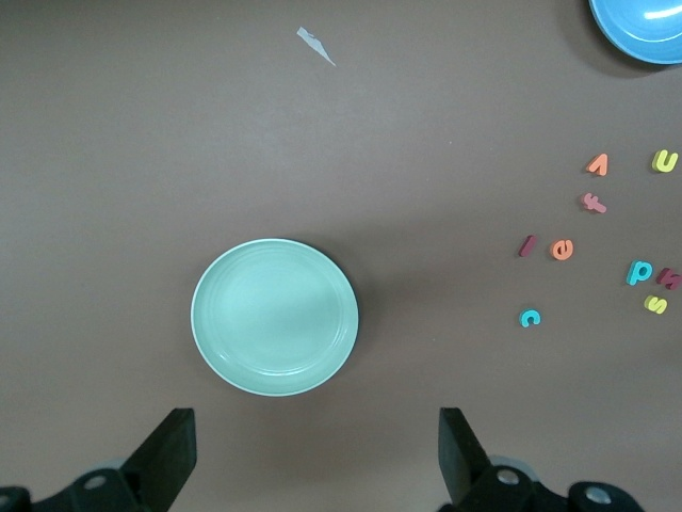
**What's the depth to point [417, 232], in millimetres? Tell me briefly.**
Point [417, 232] appears at a camera distance of 502 mm.

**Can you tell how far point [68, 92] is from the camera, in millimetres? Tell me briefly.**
Seen from the camera, point [68, 92] lies at a depth of 453 mm.

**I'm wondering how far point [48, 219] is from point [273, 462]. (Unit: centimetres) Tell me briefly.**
Straight-line distance, point [273, 462] to point [48, 219]: 41.6 cm.

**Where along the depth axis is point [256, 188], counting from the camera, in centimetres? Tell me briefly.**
The z-distance from the camera to point [256, 188] is 48.3 cm.

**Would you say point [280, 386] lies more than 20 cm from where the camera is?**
yes

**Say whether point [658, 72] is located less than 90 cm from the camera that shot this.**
yes

